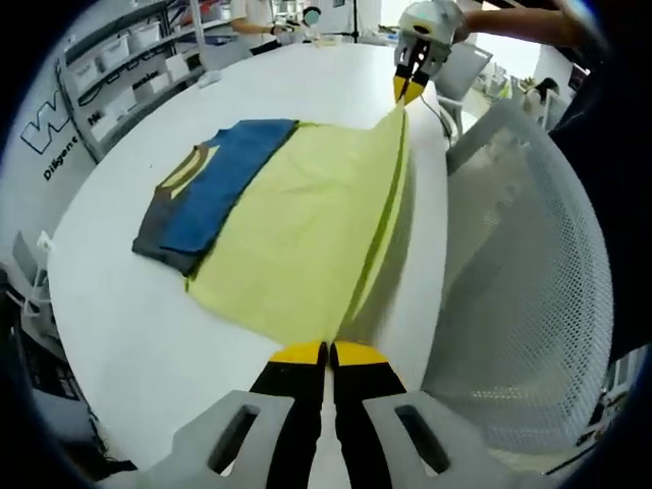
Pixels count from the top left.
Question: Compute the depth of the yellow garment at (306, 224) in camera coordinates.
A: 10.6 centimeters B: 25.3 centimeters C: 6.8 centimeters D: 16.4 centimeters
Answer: B: 25.3 centimeters

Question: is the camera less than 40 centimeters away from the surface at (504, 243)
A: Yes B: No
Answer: A: Yes

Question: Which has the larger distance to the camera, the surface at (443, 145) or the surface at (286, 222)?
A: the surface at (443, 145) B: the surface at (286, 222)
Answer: A: the surface at (443, 145)

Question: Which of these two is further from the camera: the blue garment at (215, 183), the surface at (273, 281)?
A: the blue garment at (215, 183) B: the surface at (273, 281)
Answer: A: the blue garment at (215, 183)

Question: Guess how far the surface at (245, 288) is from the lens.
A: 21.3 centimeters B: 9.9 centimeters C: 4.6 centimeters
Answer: A: 21.3 centimeters

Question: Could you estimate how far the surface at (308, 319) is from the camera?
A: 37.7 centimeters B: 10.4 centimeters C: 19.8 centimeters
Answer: C: 19.8 centimeters

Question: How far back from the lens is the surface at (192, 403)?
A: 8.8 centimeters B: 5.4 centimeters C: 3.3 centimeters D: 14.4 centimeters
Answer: D: 14.4 centimeters

